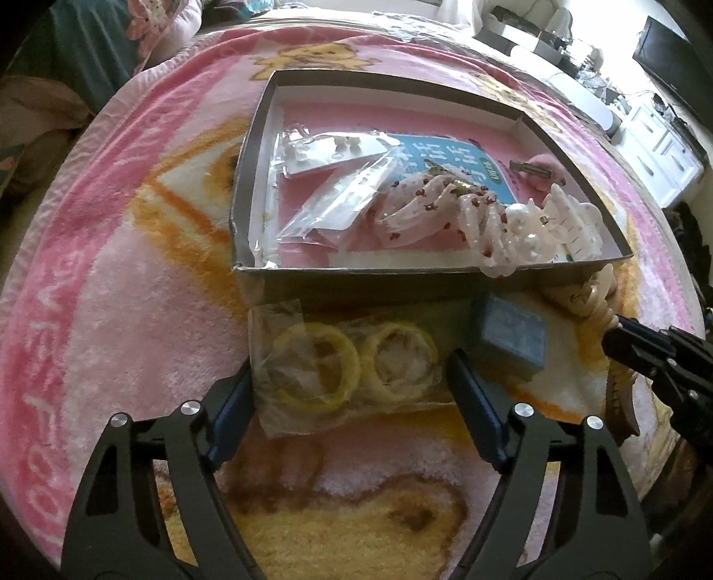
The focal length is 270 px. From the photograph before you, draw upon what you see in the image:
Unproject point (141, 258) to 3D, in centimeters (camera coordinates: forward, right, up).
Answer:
(12.9, -13.0, 1.6)

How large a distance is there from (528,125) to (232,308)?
36.8cm

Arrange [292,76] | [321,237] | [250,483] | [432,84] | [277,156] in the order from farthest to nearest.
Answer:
[432,84]
[292,76]
[277,156]
[321,237]
[250,483]

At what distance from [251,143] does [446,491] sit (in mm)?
201

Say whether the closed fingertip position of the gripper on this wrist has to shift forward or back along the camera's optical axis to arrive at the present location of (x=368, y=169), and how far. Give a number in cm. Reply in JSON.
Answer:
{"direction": "forward", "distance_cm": 2.0}

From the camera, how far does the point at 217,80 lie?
0.26 m

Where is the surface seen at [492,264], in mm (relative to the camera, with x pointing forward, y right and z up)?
(99, 54, 8)

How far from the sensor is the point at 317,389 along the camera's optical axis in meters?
0.10

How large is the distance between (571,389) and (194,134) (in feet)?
1.16

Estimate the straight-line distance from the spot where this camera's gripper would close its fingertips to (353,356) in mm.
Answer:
30

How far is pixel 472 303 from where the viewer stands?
0.12m

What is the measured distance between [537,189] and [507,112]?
13.3cm

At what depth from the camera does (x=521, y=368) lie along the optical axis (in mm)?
108

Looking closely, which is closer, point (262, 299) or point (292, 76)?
point (262, 299)

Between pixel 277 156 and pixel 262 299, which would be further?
pixel 277 156

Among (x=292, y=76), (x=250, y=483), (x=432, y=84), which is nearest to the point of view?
(x=250, y=483)

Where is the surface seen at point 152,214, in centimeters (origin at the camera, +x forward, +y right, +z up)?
(14.7, -14.0, 4.8)

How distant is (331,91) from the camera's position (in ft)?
0.72

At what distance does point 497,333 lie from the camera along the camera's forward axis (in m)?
0.11

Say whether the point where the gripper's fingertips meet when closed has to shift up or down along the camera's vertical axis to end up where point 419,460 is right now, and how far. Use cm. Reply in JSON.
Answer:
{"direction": "down", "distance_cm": 4.0}

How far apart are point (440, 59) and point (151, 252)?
24.05 inches

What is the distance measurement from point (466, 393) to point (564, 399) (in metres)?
0.09

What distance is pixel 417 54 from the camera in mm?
405

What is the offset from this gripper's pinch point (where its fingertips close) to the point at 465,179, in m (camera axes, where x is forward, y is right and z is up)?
(0.007, 0.062, 0.094)

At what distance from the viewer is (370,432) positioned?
102 mm

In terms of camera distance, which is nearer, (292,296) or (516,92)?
(292,296)

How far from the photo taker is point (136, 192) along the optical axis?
0.513 ft
